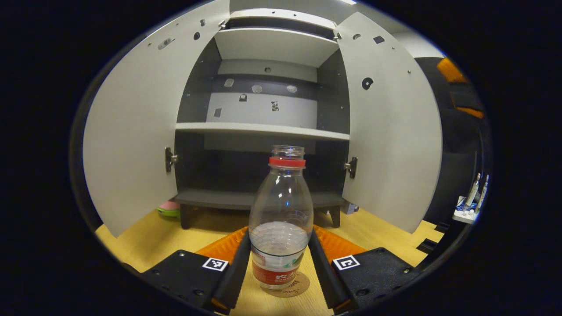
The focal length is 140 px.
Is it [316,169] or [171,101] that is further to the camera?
[316,169]

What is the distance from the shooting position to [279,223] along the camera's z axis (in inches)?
3.79

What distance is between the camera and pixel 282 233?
9.6cm

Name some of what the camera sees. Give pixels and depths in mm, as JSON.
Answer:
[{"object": "uncapped bottle", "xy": [281, 219], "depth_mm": 96}]

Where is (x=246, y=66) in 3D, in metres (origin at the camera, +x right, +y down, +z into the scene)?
(-0.158, -0.507, 0.511)

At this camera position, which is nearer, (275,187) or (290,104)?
(275,187)

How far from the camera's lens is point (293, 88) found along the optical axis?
57.7 centimetres

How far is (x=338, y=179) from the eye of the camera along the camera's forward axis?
41.2 cm

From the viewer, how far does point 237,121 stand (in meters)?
0.560

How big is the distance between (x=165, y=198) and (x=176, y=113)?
8.85 inches

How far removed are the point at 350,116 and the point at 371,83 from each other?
0.142m

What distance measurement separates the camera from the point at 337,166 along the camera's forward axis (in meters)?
0.427

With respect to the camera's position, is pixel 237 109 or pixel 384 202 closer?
pixel 384 202

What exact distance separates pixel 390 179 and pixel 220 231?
1.537 feet

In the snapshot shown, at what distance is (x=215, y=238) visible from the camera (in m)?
0.308

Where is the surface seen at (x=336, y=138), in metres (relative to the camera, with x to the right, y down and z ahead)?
(0.156, -0.068, 0.365)

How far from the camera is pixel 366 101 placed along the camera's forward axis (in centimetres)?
27.9

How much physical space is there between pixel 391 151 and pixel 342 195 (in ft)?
0.699
